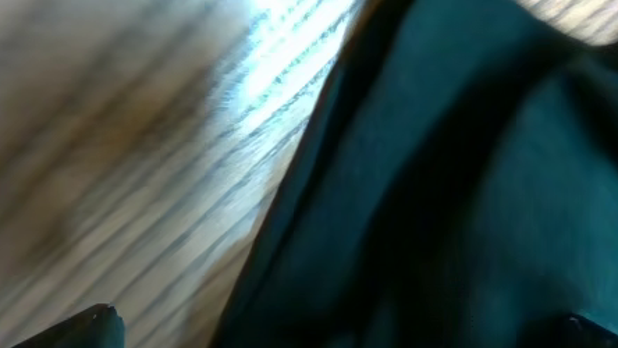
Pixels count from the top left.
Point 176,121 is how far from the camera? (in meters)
It's about 0.115 meters away.

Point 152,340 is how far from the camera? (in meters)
It's about 0.131 meters away.

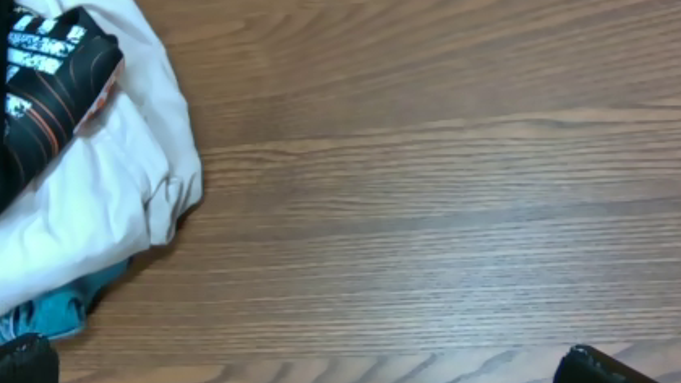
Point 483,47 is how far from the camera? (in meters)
It's about 0.417 meters away.

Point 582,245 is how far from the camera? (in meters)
It's about 0.354 meters away.

